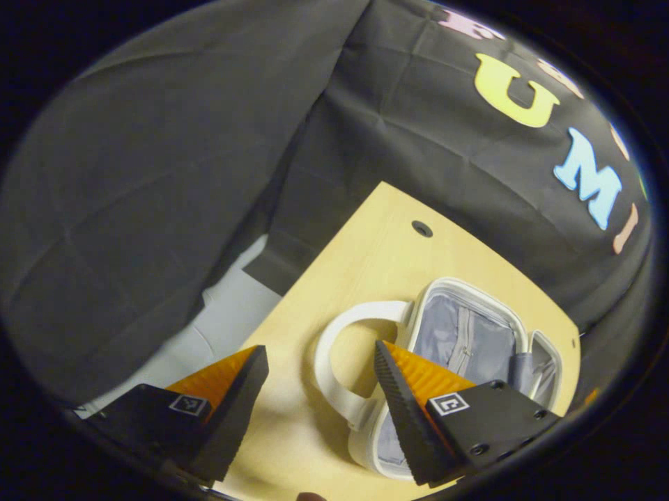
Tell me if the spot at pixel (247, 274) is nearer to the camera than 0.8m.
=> no
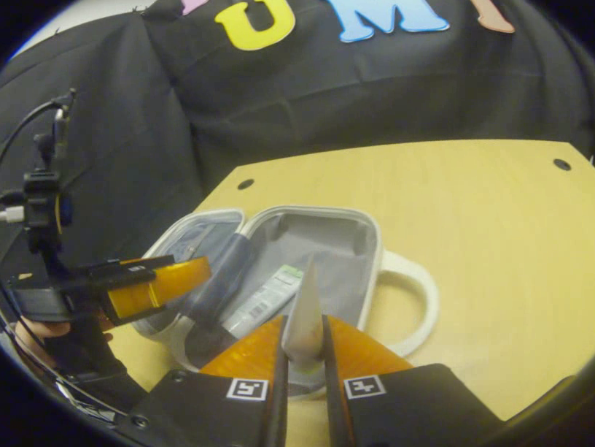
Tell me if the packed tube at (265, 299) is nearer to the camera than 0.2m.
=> no
